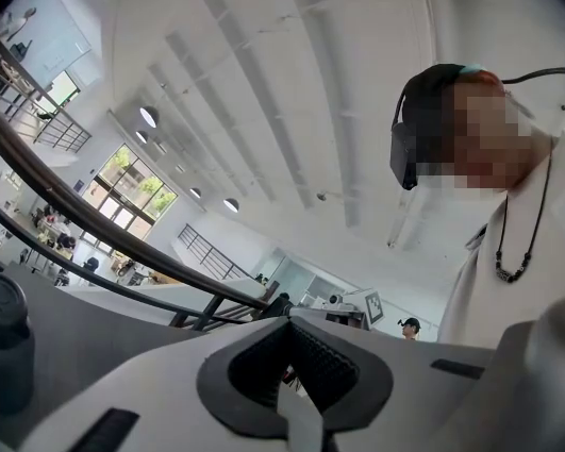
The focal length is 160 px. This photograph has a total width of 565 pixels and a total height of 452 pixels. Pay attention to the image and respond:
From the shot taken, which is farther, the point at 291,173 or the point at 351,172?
the point at 291,173

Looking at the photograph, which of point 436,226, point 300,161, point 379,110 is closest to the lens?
point 379,110

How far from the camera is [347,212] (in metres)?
2.998

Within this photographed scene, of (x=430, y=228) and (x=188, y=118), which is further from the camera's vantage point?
(x=188, y=118)

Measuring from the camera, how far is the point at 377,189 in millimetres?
2259

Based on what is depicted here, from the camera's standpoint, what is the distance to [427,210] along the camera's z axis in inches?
70.58

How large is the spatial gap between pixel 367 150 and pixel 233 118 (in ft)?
8.056

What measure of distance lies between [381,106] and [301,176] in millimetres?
1924

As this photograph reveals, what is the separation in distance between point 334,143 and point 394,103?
0.953 metres

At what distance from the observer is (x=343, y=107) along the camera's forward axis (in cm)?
164.0

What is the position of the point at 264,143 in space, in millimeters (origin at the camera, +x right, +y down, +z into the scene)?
(-346, -1559, 2854)

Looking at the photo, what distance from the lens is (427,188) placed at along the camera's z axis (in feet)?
5.251

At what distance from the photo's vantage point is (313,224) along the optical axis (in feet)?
12.652

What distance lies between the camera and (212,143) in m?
3.515

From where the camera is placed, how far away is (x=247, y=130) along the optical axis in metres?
2.819

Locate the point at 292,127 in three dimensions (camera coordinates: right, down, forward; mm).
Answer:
(138, -1569, 2341)

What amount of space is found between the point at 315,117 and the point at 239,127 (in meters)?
1.588

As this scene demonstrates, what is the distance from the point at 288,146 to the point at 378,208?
74.59 inches

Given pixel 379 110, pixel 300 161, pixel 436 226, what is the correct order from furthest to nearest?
1. pixel 300 161
2. pixel 436 226
3. pixel 379 110

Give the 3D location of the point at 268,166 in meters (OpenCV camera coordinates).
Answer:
(-0.302, -1.286, 3.372)

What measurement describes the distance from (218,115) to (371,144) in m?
2.707

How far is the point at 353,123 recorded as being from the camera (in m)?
1.722

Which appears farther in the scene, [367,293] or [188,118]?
[188,118]
